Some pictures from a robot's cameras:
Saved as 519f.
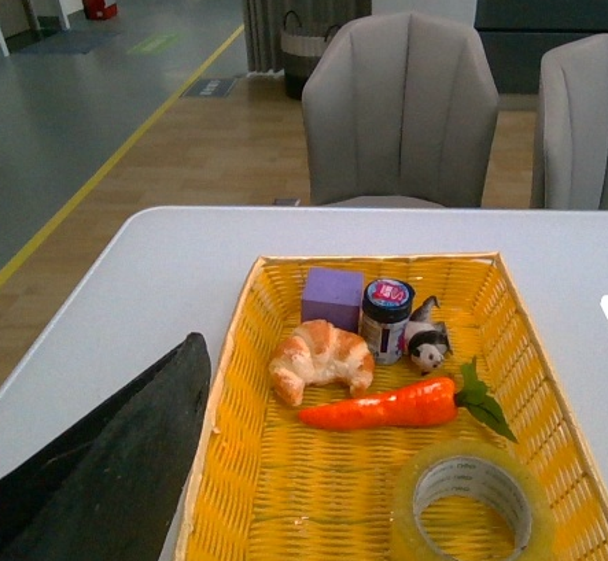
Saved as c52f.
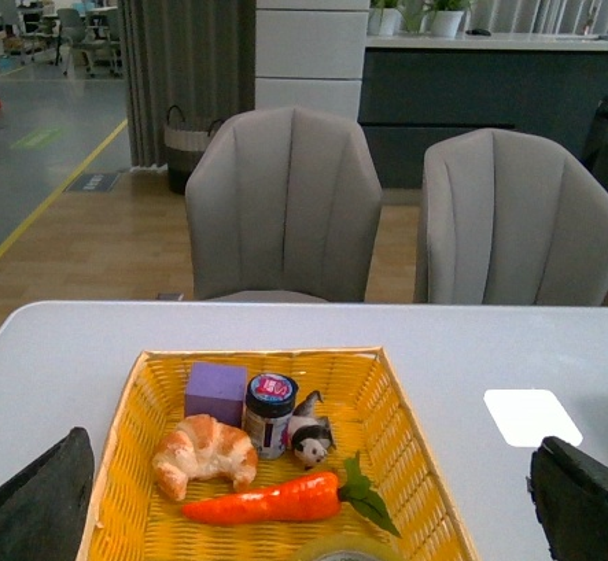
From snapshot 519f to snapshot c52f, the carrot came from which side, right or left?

right

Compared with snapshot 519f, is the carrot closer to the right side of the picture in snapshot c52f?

no

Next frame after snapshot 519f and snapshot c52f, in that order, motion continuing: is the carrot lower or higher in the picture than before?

lower

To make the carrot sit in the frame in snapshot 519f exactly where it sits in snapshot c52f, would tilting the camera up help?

yes

